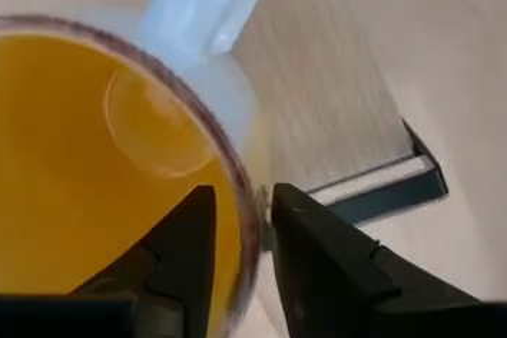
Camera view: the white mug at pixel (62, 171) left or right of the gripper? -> Left.
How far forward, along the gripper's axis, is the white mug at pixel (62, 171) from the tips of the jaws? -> 4 cm.
